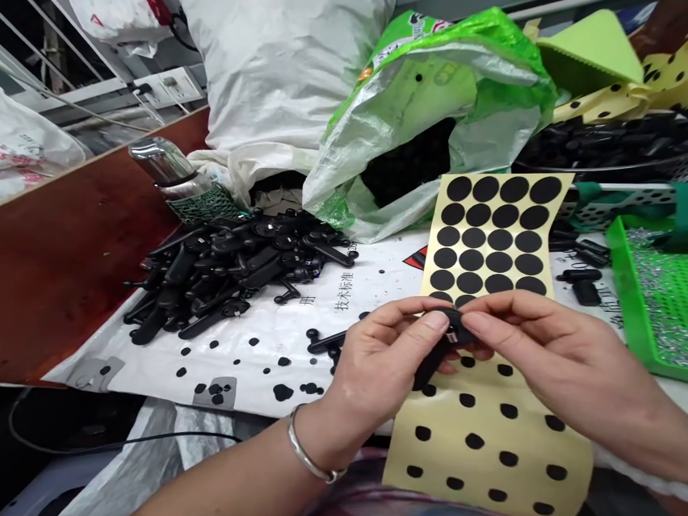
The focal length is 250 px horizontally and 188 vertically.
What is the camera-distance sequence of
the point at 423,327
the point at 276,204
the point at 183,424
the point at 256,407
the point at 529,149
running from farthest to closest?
the point at 276,204, the point at 529,149, the point at 183,424, the point at 256,407, the point at 423,327

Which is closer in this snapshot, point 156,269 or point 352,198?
point 156,269

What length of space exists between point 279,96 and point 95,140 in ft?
3.148

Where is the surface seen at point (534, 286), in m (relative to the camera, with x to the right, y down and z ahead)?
(0.224, 0.045, 0.298)

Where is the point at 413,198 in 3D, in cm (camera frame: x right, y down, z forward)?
(10.2, -11.4, 37.2)

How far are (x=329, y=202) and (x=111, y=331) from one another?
418mm

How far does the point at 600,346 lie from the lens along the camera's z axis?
126 mm

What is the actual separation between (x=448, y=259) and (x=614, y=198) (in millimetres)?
216

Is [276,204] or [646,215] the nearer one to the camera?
[646,215]

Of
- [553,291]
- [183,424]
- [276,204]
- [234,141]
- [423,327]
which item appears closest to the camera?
[423,327]

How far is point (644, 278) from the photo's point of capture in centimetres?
27.6

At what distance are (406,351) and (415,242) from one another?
0.286 meters

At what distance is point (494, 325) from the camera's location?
0.152 meters

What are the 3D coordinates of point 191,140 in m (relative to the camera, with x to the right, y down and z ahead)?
(-0.328, -0.336, 0.550)

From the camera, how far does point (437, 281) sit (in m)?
0.331

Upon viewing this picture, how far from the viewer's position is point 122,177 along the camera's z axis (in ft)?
1.350

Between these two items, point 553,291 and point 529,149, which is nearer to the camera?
point 553,291

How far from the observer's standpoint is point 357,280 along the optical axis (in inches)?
14.42

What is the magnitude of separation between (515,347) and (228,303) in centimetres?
33.5

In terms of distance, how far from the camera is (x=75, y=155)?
2.472ft

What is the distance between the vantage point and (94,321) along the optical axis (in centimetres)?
35.6

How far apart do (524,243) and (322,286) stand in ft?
0.920

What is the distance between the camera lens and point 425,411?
0.217 meters
